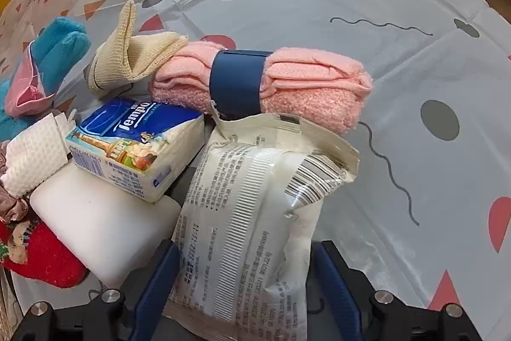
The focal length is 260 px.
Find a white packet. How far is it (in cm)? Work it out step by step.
Location: (265, 175)
Endpoints: (180, 214), (310, 251)
Size in pixels = √((310 − 180)² + (251 − 214)²) = 135 px
True size ≈ 5.9 cm
Distance = focal length × true size ÷ size in pixels = 260 × 5.9 ÷ 135 = 11.4 cm
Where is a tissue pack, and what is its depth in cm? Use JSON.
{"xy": [137, 144], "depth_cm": 12.1}
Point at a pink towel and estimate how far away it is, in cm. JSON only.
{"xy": [321, 87], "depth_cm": 11.3}
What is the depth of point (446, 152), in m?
0.127
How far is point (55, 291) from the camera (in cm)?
14.1
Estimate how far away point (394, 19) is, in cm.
16.7
